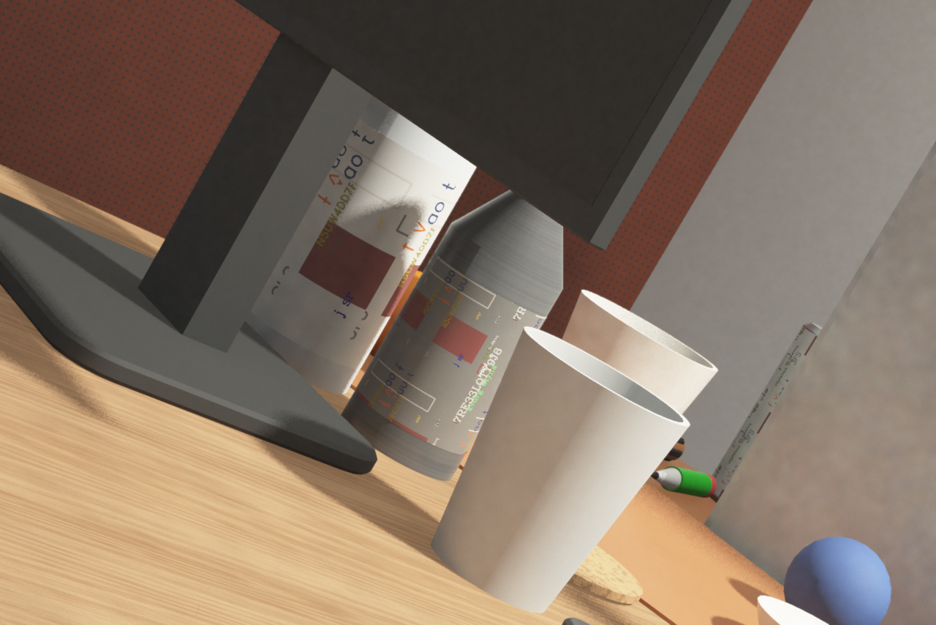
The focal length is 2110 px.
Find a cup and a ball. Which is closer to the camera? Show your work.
Cup: at (550, 470), depth ~ 83.4 cm
Ball: at (839, 582), depth ~ 110.5 cm
Comparison: 83.4 < 110.5
Closer to the camera: cup
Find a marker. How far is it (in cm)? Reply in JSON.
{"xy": [686, 481], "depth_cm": 133.3}
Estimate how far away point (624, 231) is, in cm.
429.3
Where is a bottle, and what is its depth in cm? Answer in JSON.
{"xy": [458, 335], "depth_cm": 97.7}
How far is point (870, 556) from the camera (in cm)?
111.9
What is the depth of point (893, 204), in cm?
239.0
